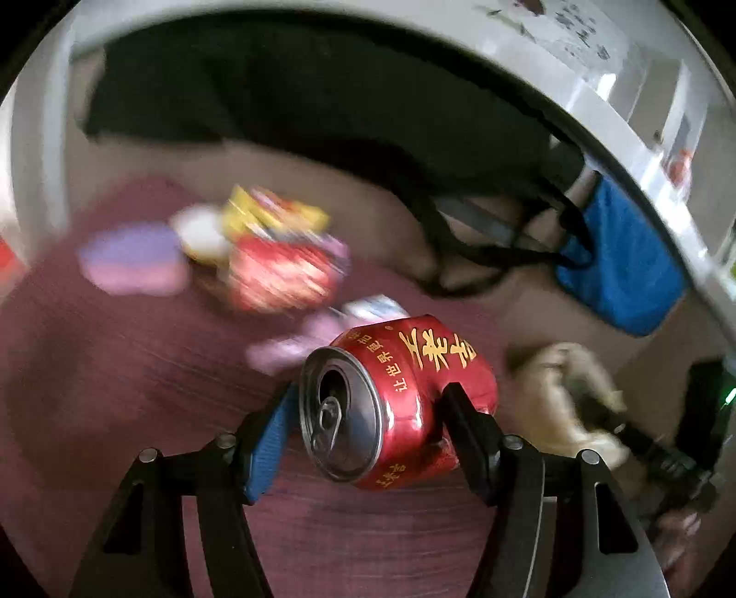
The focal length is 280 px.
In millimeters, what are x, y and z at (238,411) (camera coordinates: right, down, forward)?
(-86, 66, 164)

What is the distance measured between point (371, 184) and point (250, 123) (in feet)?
0.529

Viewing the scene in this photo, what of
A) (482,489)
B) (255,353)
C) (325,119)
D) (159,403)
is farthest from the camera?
(325,119)

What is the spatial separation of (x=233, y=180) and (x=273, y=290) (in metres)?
0.207

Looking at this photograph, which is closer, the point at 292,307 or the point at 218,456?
the point at 218,456

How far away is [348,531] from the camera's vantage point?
0.134 m

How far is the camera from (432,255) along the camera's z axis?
13.49 inches

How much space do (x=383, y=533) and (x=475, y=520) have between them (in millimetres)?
76

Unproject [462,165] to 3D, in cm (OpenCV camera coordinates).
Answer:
(9.6, -14.9, 25.0)

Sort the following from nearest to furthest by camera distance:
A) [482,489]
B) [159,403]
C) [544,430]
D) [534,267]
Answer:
1. [482,489]
2. [159,403]
3. [544,430]
4. [534,267]

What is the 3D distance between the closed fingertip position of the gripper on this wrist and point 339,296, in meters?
0.166

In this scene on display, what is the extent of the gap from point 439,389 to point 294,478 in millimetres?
109

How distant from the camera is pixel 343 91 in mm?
212

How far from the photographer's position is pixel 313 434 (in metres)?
0.108

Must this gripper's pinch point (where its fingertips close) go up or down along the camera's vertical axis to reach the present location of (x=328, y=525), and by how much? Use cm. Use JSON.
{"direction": "down", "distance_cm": 9.3}

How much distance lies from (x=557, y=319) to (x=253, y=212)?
17.63 inches

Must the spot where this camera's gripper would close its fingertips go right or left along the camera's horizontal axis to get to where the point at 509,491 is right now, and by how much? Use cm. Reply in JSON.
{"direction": "right", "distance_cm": 3.7}

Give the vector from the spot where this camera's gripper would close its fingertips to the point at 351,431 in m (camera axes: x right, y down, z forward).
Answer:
(-0.006, 0.010, -0.033)

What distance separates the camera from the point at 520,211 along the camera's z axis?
27.9cm

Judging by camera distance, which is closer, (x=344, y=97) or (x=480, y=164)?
(x=344, y=97)

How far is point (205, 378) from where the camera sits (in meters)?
0.170

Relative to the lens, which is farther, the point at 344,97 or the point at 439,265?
the point at 439,265

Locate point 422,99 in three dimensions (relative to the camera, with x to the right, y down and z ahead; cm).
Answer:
(5.1, -20.5, 21.4)

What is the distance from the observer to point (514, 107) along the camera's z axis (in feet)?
0.691

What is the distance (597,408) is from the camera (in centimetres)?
35.2

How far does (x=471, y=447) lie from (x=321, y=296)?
0.614 ft

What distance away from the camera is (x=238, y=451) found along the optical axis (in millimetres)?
72
